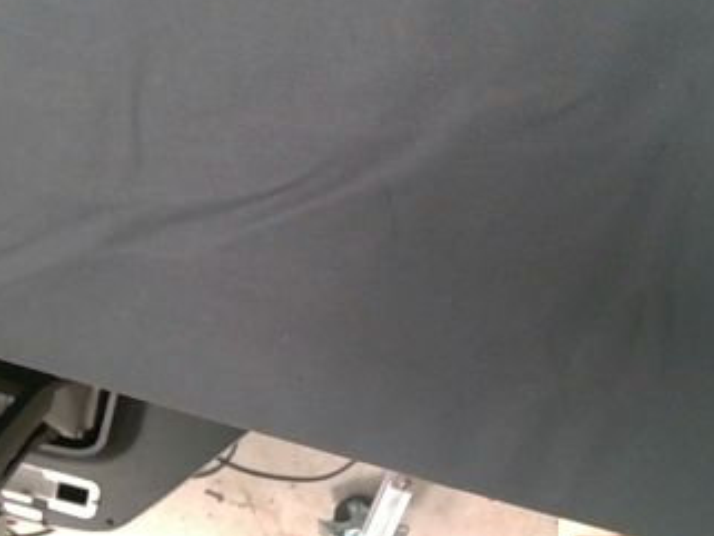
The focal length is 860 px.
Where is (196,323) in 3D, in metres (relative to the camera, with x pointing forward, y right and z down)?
(0.268, -0.051, 0.017)

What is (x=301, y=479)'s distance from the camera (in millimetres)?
1319

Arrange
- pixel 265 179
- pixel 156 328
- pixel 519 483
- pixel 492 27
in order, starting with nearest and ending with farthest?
pixel 492 27, pixel 265 179, pixel 156 328, pixel 519 483

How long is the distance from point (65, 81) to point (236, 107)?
0.159ft

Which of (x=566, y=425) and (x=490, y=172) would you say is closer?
(x=490, y=172)

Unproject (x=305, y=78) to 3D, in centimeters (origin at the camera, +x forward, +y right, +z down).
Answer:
(23.4, -1.4, -5.2)

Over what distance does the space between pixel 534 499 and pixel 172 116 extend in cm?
17.6

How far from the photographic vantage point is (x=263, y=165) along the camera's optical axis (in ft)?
0.805

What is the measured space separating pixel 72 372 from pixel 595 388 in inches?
6.64

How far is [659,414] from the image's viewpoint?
280 millimetres

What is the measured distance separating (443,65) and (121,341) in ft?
0.434

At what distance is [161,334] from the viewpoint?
0.887 feet

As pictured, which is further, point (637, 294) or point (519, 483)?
point (519, 483)

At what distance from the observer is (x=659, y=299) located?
261 millimetres

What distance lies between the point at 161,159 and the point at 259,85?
0.119 ft

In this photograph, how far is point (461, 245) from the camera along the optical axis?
0.838 ft

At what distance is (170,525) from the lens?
1.337 m

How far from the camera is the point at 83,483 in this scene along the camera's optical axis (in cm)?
95.5

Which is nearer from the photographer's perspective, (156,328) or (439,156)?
(439,156)

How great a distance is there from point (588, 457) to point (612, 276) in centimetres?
6.7

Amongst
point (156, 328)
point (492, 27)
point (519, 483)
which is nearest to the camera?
point (492, 27)

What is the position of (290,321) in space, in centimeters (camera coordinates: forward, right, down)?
(26.8, -2.1, 1.7)

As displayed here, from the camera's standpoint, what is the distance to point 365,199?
0.249 meters
